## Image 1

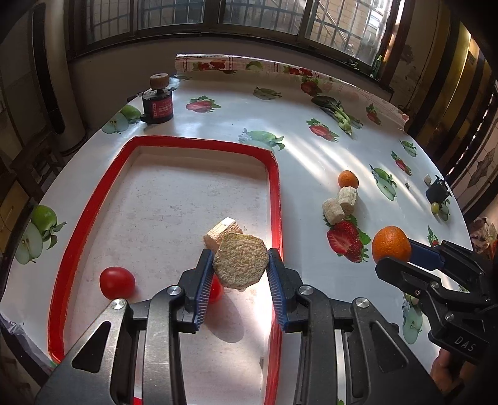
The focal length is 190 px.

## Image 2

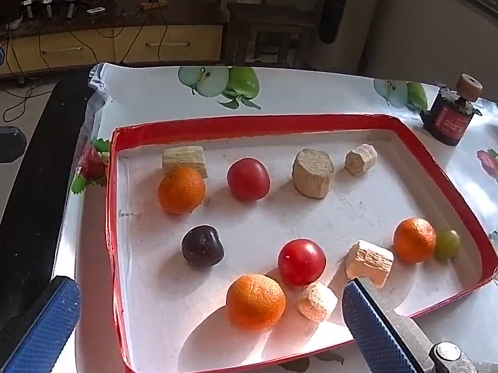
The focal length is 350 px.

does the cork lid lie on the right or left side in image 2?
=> right
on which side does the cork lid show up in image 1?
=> left
